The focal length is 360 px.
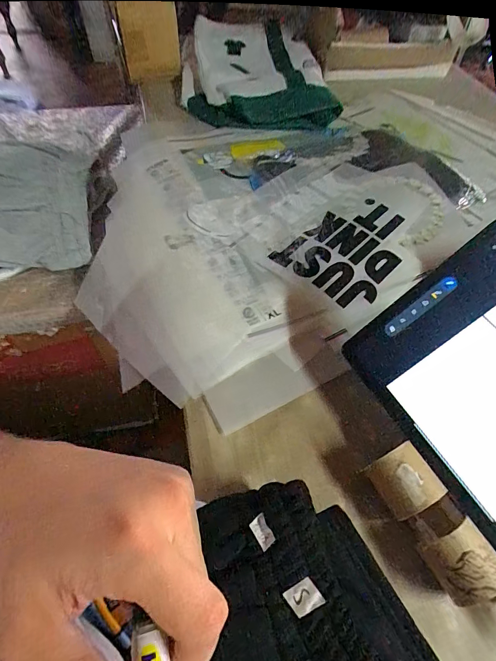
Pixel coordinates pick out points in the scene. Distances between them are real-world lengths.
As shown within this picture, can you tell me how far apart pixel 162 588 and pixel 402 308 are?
26.4 cm

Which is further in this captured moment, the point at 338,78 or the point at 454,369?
the point at 338,78

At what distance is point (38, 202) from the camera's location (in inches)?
22.03

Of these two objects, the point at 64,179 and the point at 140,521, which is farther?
the point at 64,179

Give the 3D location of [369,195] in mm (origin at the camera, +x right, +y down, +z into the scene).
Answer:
(160, -178, 477)

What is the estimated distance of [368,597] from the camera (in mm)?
231

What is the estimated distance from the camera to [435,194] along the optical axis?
0.481m

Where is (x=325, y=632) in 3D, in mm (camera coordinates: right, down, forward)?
(46, 177, 213)

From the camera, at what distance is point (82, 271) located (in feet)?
1.801

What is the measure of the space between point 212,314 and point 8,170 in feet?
1.480

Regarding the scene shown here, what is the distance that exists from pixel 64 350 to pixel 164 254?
0.384 m

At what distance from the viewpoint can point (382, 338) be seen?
1.029ft

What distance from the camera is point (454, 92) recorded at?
773 millimetres

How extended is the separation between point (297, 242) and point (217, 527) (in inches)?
12.59

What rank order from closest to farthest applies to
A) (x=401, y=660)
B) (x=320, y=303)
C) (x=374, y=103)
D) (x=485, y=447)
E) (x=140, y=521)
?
(x=140, y=521)
(x=401, y=660)
(x=485, y=447)
(x=320, y=303)
(x=374, y=103)

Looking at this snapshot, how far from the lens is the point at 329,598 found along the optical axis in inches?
8.70

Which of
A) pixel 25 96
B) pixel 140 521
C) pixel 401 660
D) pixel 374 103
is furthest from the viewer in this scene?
pixel 25 96

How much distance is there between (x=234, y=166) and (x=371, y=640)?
1.876 ft

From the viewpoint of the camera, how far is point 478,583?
233mm

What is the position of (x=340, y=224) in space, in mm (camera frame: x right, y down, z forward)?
(115, -131, 451)

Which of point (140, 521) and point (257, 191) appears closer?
point (140, 521)

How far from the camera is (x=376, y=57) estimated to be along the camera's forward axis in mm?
772

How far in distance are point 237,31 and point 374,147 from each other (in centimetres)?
43.6
